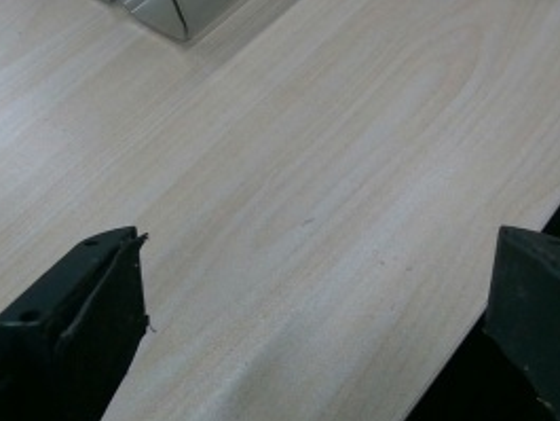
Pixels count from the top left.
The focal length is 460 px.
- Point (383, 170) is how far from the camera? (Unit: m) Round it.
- The camera is 0.16m from point (383, 170).
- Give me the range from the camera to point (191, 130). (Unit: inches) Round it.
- Maybe 7in.
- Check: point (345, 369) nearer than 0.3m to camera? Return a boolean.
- true
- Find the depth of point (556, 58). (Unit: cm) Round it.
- Point (556, 58) sits about 17cm away.
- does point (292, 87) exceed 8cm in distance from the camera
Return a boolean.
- true
